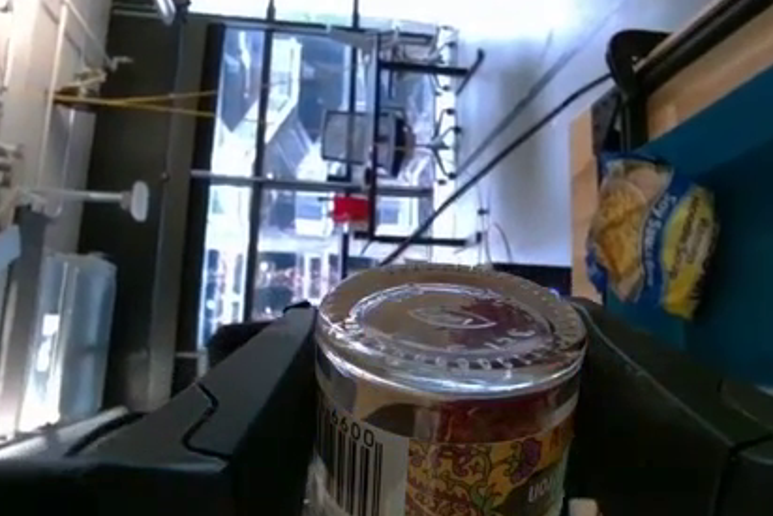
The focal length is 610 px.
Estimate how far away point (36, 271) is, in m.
3.579
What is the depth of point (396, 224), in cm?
470.3
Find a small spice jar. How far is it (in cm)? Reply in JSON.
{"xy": [449, 340], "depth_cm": 9.1}
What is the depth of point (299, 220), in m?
4.609
